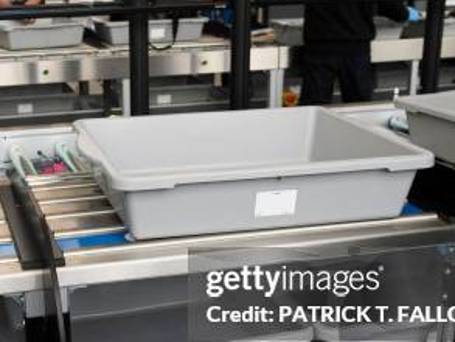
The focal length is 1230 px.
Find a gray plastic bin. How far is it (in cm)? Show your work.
Position in the image: (249, 170)
Endpoints: (81, 154), (432, 164)
Size in pixels = √((432 − 81)² + (164 − 154)²) = 351 px
Physical size ≈ 69.2 cm
Distance from the camera = focal length × physical size ÷ size in pixels = 1230 × 69.2 ÷ 351 = 242.5 cm
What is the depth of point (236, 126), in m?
2.773
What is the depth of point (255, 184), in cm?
235.0
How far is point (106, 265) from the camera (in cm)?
229.9
